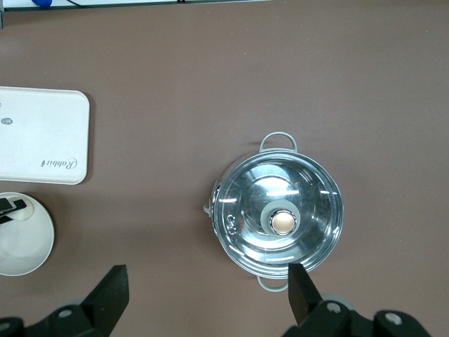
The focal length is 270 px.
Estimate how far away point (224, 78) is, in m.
0.63
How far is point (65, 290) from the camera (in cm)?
65.7
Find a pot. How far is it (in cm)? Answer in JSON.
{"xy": [275, 207], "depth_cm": 48.1}
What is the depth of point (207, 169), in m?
0.64
